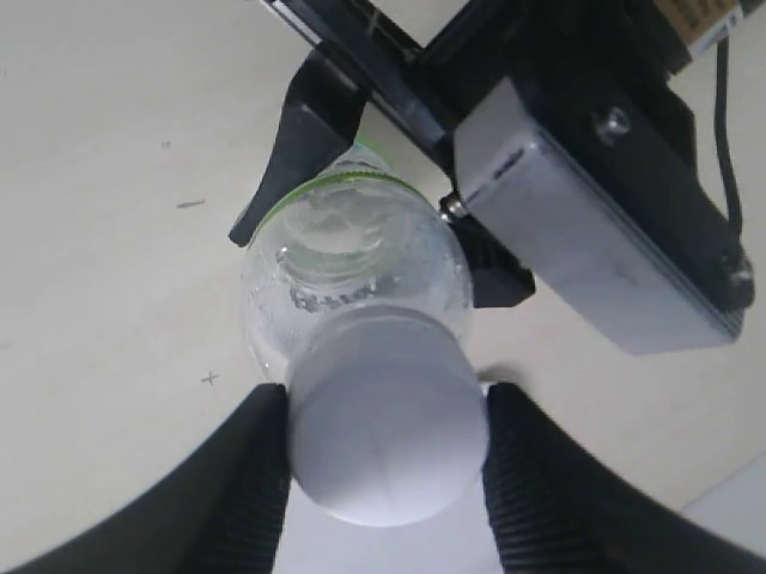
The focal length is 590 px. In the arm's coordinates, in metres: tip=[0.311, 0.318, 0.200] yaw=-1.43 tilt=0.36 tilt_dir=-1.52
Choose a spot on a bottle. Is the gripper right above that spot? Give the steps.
Bottle: pixel (357, 298)
Going straight down, the gripper lands at: (233, 177)
Offset right in the picture ≈ 0.002 m
Offset up in the picture ≈ 0.018 m, after correcting for the viewing angle (in raw pixels, the point is below the landing spot)
Picture right, in the arm's axes = (cos(yaw), sin(yaw)) = (cos(-1.43), sin(-1.43)) = (0.140, -0.990)
Picture up, in the arm's axes = (-sin(yaw), cos(yaw)) = (0.990, 0.140)
Move = offset right × picture right + offset up × picture up = 0.002 × (0.140, -0.990) + 0.018 × (0.990, 0.140) = (0.018, 0.001) m
Goal = tip + move = (0.311, 0.318) + (0.018, 0.001) = (0.329, 0.319) m
Distance to move = √(0.018² + 0.001²) = 0.018 m
Lined up (within 0.02 m)? 0.018 < 0.02, so yes
